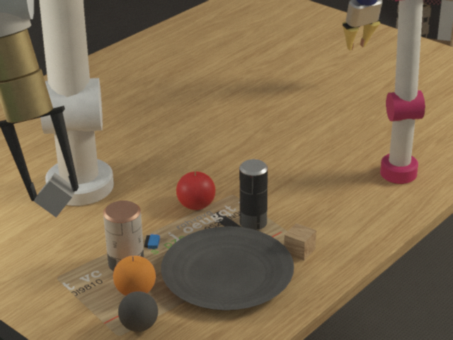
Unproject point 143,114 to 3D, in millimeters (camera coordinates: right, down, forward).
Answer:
(-191, -127, 2282)

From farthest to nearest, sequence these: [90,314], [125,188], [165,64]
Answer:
[165,64], [125,188], [90,314]

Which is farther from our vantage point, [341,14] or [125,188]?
[341,14]

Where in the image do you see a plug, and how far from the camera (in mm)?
(151, 241), 1859 mm

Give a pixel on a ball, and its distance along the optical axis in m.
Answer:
[138, 312], 1.626 m

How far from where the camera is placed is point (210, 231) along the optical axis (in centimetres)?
187.0

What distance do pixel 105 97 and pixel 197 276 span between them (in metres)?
0.714

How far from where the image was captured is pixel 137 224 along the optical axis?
1749 mm

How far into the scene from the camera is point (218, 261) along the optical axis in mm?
1816

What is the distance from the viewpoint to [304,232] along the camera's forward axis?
5.980ft

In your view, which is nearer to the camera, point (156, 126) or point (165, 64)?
point (156, 126)

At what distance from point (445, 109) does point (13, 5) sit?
1212mm

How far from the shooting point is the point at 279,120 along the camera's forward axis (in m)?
2.250

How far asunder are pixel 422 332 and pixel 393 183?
1043mm

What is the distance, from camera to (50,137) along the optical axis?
7.224 feet

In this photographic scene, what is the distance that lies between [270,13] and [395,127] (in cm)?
86.1

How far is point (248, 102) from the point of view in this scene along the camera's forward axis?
232.3cm

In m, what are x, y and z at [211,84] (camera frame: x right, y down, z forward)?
(-0.037, -0.205, 2.399)

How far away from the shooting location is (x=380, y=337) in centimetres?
292.5
